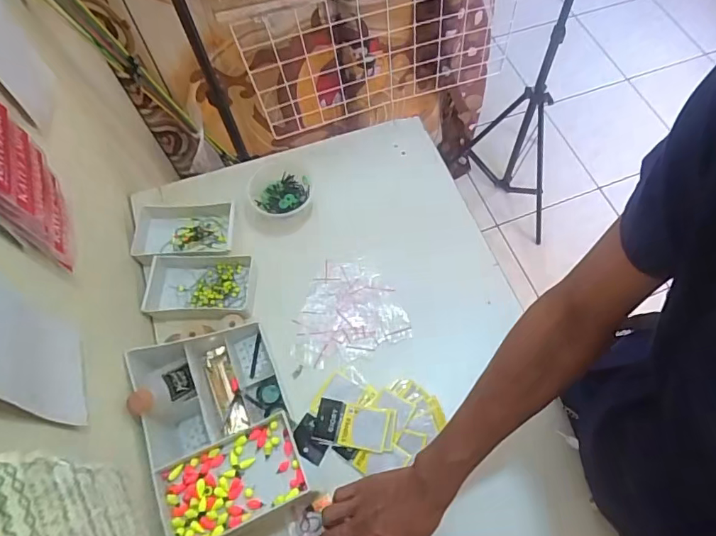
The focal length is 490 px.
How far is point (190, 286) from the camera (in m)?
0.69
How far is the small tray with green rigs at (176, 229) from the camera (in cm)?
73.5
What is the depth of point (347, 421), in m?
0.63
